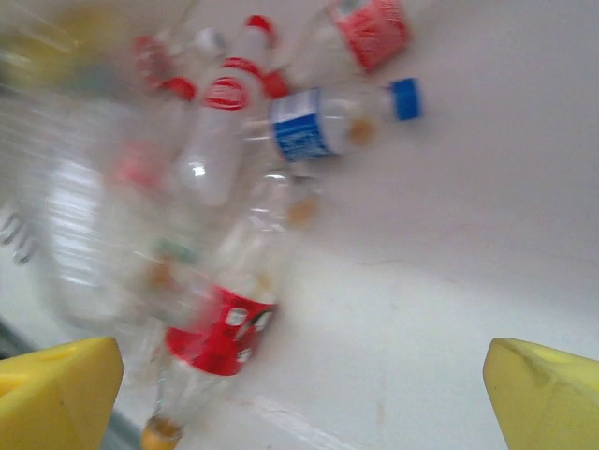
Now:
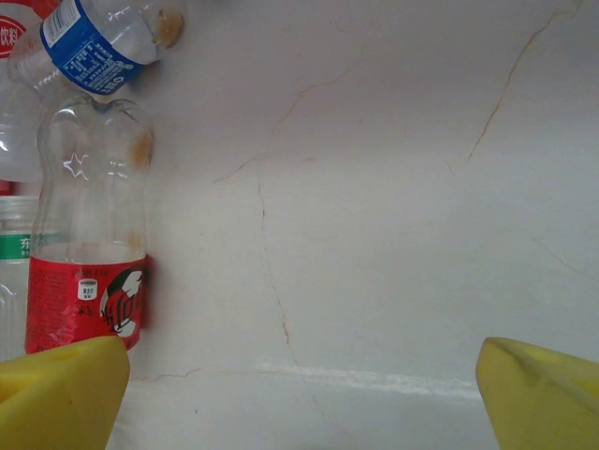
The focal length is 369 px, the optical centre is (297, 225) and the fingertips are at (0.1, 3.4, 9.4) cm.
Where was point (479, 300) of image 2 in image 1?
out of view
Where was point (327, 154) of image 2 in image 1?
[468, 281]
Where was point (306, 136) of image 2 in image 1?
[454, 260]
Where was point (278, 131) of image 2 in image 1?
[429, 247]
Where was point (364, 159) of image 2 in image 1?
[501, 299]
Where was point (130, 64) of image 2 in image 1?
[326, 151]
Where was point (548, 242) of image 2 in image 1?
out of view
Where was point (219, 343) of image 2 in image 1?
[313, 397]
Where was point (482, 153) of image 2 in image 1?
out of view
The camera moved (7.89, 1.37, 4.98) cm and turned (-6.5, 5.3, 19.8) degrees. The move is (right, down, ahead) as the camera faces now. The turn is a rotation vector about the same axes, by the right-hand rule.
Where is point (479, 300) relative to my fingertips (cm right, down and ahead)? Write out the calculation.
Same point in image 1: out of view, so can't triangulate
Depth ~ 18.3 cm
Right of the camera = (x - centre x) * depth / focal length = (479 - 297) * 18.3 / 369 = 9.0 cm
Down from the camera = (y - centre y) * depth / focal length = (300 - 225) * 18.3 / 369 = 3.7 cm
From the fingertips = (right, down, depth) - fingertips = (9.0, 3.7, 18.3) - (0.1, 3.4, 9.4) = (8.9, 0.3, 8.9) cm
Between the fingers? no
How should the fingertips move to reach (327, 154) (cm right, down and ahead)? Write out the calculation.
Same point in image 1: (468, 281)
Lens distortion: small
Without the rotation = (468, 281) rotated by (6.5, -5.3, -19.8) degrees = (430, 185)
Parallax in x = 430 - 327 = 103 px
Pixels from centre = 430 - 297 = 133 px
Depth = (focal length * move right - pixels from centre * move ahead) / parallax = (369 * 7.89 - 133 * 4.98) / 103 = (2911.41 - 662.34) / 103 = 2249.07 / 103 = 21.8 cm
Right of the camera = (x - centre x) * depth / focal length = (327 - 297) * 21.8 / 369 = 1.8 cm
Down from the camera = (y - centre y) * depth / focal length = (154 - 225) * 21.8 / 369 = -4.2 cm
From the fingertips = (right, down, depth) - fingertips = (1.8, -4.2, 21.8) - (0.1, 3.4, 9.4) = (1.7, -7.6, 12.4) cm
Between the fingers? no
